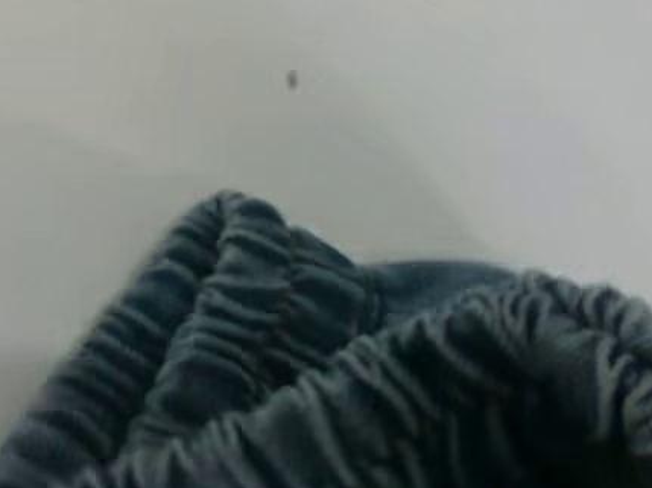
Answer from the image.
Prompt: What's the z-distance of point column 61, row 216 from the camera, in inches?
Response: 6.8 inches

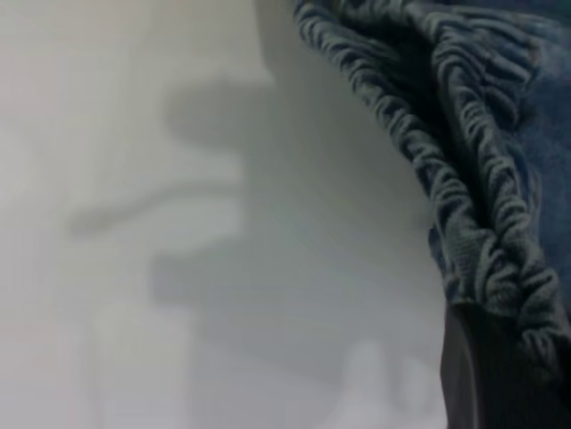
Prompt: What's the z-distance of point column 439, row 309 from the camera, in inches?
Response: 9.6 inches

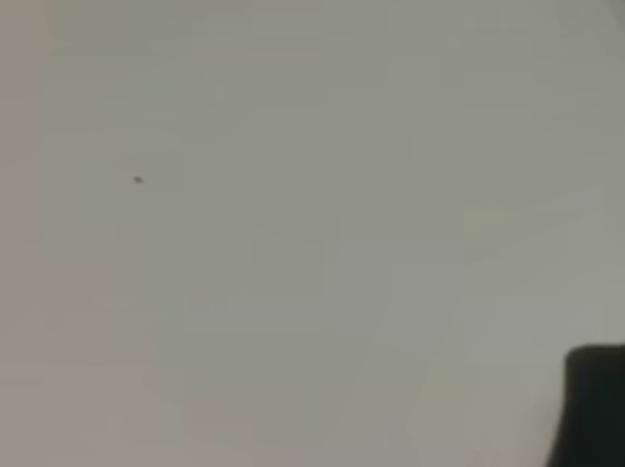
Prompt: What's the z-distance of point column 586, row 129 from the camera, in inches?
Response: 21.9 inches

